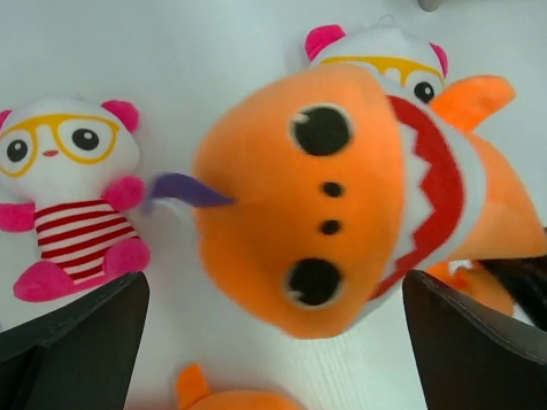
**Question:** With fake shallow focus locked on the nearest part of the scene, which of the orange shark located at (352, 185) or the striped doll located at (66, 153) would look softer?
**Answer:** the striped doll

**Question:** To touch the orange shark and then the striped doll, should the gripper travel to the right or left?
**Answer:** left

**Question:** If the orange shark and the striped doll swapped places, would the orange shark end up farther left in the picture?
**Answer:** yes

**Question:** If a function returns true when its first argument is nearer the camera, does `check(the orange shark, the striped doll)` return true?
**Answer:** yes

